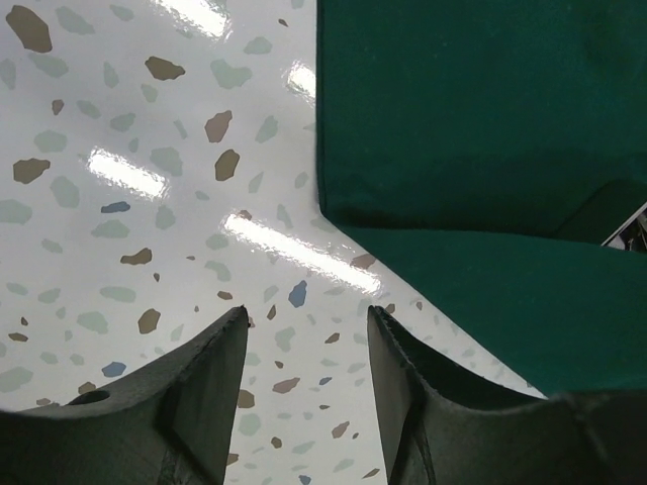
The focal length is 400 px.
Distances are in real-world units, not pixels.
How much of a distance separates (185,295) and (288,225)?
8.4cm

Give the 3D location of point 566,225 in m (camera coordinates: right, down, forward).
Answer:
(0.186, -0.016, 0.308)

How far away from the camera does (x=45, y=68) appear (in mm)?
199

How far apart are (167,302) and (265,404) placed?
0.386ft

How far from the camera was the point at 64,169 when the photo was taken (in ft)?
0.72

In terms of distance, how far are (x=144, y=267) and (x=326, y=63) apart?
0.552 feet

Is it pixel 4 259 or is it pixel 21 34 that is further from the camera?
pixel 4 259

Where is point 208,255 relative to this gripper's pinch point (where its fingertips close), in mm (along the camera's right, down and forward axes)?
(-71, -18, 108)

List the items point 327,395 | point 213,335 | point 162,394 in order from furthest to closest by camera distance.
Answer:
point 327,395, point 213,335, point 162,394

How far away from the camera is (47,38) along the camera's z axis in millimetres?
195

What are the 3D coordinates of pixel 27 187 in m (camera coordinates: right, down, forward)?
(-0.169, -0.033, 0.217)

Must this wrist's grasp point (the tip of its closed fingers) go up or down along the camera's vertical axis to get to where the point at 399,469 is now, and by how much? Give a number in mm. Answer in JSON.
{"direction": "down", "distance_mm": 26}

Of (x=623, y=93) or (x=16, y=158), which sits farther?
(x=623, y=93)

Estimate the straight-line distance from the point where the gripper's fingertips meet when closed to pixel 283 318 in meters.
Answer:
0.14

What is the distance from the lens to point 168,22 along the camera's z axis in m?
0.20

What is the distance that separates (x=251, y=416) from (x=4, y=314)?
18.3 centimetres

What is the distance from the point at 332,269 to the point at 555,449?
0.807 feet

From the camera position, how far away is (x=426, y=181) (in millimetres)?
270

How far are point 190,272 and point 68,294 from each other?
75 mm

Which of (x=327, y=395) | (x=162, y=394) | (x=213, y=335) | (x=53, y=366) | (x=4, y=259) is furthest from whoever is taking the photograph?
(x=327, y=395)

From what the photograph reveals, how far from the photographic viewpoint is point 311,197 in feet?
0.84

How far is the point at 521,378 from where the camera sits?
37.2 cm

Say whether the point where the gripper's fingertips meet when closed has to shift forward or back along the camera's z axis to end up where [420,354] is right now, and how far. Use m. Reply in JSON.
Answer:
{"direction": "back", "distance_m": 0.052}

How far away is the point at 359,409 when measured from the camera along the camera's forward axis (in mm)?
340

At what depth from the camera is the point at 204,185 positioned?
0.785ft

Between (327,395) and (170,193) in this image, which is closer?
(170,193)

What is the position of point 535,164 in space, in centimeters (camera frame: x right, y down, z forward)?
(14.9, -5.9, 28.3)
